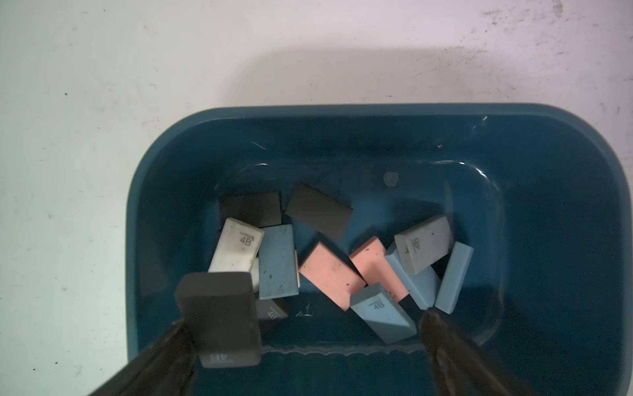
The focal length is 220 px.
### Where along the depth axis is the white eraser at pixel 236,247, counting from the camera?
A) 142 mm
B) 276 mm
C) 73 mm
A)

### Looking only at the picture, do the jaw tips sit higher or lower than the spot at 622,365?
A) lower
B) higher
B)

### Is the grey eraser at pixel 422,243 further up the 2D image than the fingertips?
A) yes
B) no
A)

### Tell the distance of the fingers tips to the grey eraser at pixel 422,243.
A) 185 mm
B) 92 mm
B)

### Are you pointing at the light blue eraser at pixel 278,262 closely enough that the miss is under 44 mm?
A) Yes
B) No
A)

